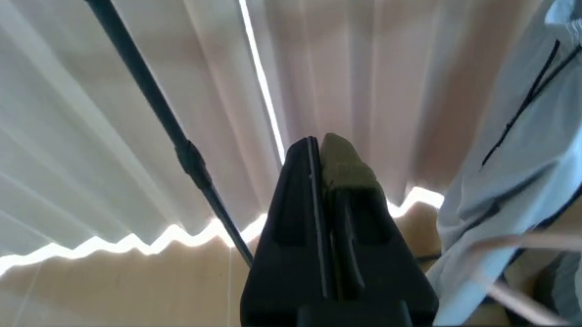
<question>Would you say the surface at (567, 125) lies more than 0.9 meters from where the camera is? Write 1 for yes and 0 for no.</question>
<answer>0</answer>
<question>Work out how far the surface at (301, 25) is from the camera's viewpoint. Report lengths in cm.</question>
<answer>Maybe 61.4 centimeters.</answer>
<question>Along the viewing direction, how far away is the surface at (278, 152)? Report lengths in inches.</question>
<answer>Estimated at 33.8 inches.</answer>
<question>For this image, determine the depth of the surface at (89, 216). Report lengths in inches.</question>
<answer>42.2 inches from the camera.</answer>
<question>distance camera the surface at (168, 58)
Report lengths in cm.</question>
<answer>The depth is 65.3 centimeters.</answer>
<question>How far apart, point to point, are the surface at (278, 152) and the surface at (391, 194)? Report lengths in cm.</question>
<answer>About 44.4 centimeters apart.</answer>
